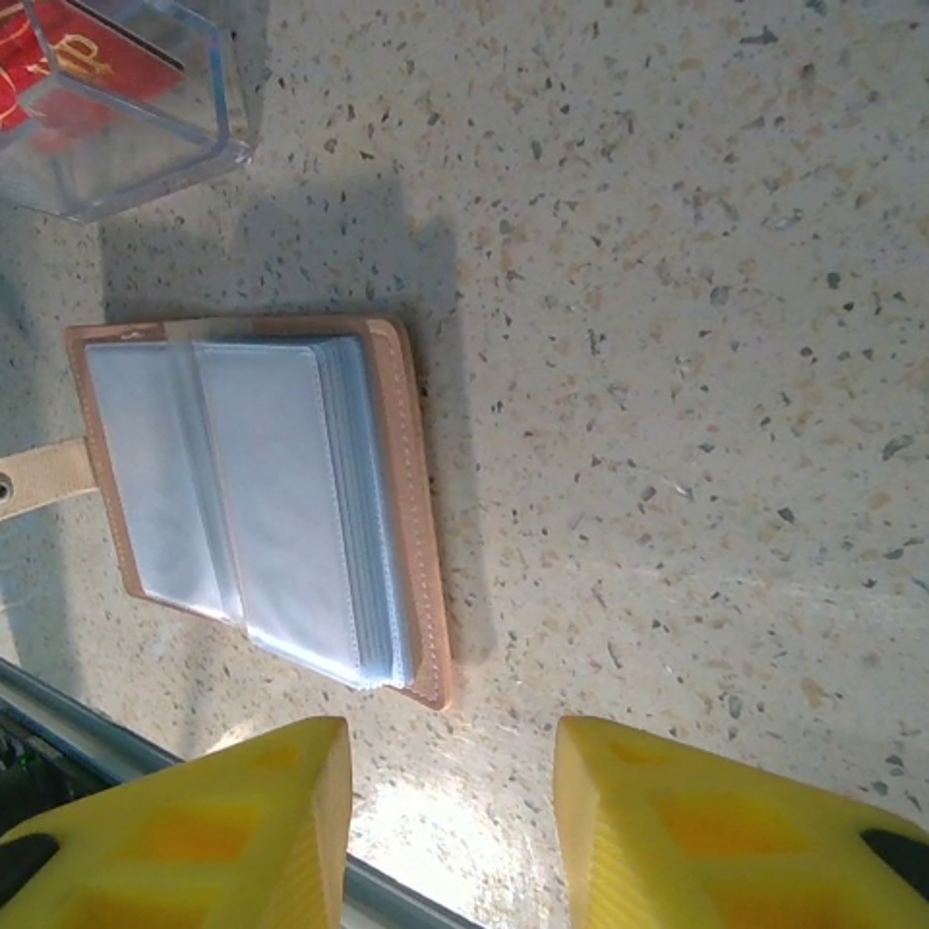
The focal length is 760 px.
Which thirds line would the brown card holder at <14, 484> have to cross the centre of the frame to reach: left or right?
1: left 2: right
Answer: 2: right
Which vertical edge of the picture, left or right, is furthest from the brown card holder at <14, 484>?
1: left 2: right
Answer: 2: right
